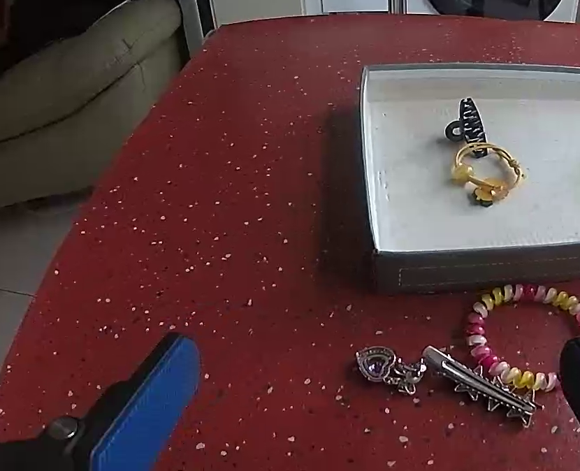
The point at x=520, y=437 and the point at x=468, y=76: how much farther off is the second one?
A) 92 mm
B) 50 mm
C) 171 mm
D) 319 mm
C
The point at x=432, y=361 and the point at x=445, y=203: how much farther off is the second one?
A) 166 mm
B) 79 mm
B
The point at x=207, y=427 and the point at x=418, y=138: how much farther off is the second one?
A) 477 mm
B) 118 mm
C) 238 mm
B
At what distance from the camera does the point at x=278, y=373 appear?
A) 102 mm
B) 209 mm
B
